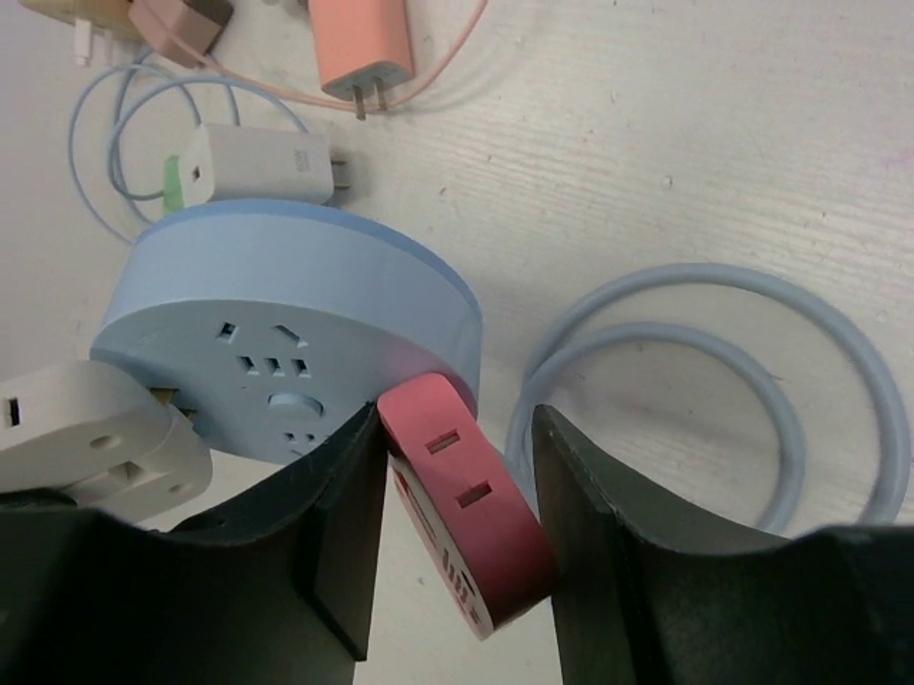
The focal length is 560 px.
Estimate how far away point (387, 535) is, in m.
0.299
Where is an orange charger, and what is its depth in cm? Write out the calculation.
Pixel: (363, 49)
Edge pixels: (317, 62), (411, 50)
Span in the image = sqrt((411 - 317)^2 + (62 - 50)^2) = 95 px
Physical span: about 4.3 cm
Distance from the camera = focal length * physical span / span in the image = 560 * 4.3 / 95 = 25.3 cm
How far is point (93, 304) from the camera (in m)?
0.405
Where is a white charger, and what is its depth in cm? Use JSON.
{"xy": [230, 163], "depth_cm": 23.7}
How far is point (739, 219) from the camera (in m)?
0.207
